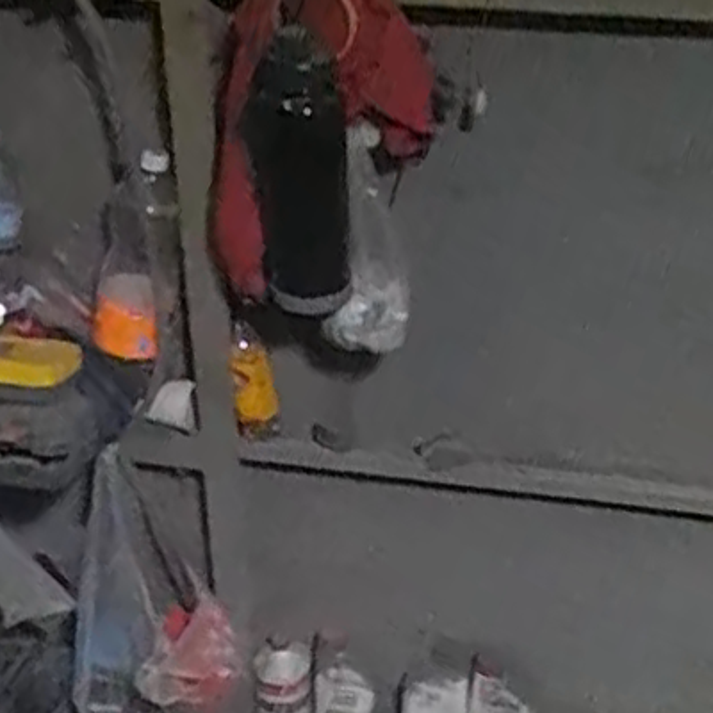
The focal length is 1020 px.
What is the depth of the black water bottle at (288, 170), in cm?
108.4
